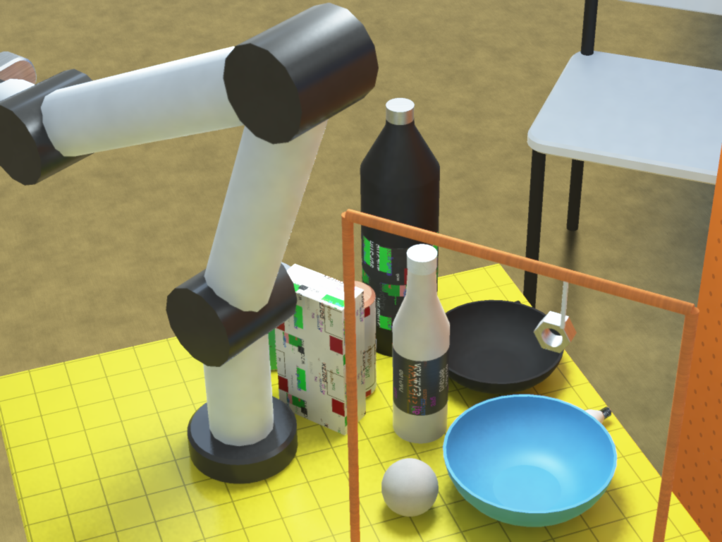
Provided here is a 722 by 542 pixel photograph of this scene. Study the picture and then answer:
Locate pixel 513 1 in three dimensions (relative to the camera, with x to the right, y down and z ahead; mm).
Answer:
(467, -825, 4440)

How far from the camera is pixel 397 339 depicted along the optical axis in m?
1.51

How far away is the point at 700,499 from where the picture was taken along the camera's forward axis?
7.044 feet

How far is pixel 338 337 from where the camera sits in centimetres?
151.0

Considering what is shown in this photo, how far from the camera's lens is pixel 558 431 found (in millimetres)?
1548

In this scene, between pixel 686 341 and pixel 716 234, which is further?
pixel 716 234

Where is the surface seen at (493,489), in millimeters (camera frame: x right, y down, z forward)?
(138, 227, 1510)

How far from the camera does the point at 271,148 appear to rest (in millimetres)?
1249

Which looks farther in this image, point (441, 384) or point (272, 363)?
point (272, 363)

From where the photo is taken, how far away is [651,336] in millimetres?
3095

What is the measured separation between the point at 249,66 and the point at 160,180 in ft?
8.12

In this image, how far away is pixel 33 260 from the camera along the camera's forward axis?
132.24 inches

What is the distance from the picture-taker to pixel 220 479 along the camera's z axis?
152.4 cm

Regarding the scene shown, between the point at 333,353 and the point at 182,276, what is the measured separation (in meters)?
1.81

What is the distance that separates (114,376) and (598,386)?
150.6 cm

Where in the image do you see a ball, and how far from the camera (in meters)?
(410, 487), 1.450 meters

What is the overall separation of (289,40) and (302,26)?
1.03 inches

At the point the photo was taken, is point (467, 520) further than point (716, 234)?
No
